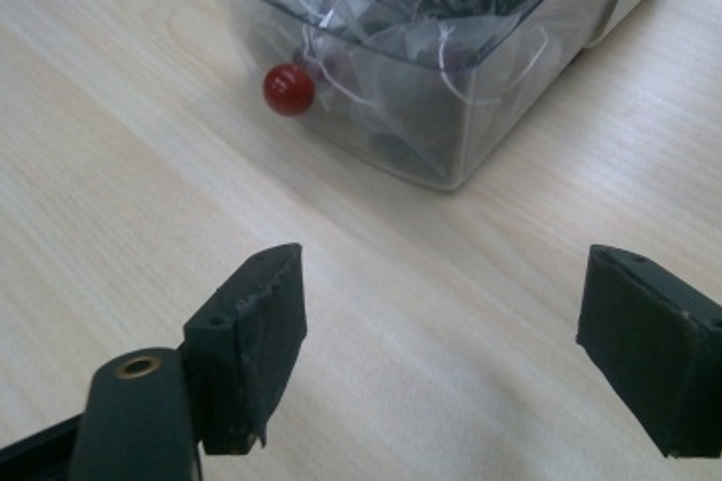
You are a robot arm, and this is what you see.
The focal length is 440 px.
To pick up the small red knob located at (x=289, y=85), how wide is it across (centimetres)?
1.7 cm

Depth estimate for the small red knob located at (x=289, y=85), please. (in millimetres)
145 mm

